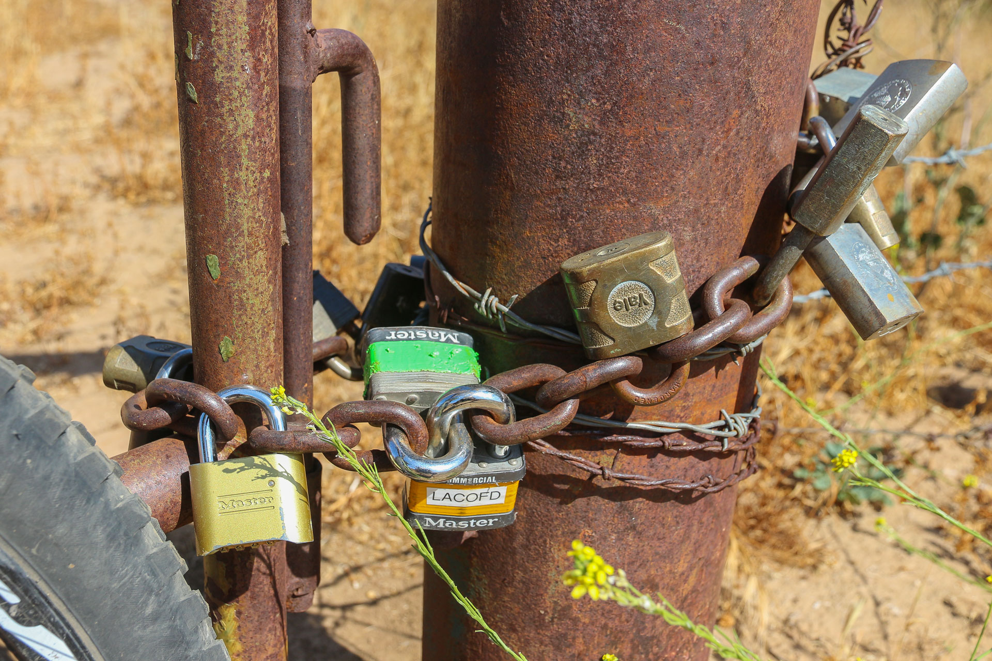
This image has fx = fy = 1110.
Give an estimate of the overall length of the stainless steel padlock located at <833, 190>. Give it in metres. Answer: 0.100 metres
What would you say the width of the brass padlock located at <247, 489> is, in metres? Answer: 0.050 metres
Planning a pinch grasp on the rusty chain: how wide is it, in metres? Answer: 0.037 metres
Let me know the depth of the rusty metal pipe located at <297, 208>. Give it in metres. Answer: 0.520 metres
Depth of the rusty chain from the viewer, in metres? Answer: 0.490 metres
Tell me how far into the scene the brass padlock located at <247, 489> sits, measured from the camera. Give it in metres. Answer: 0.480 metres
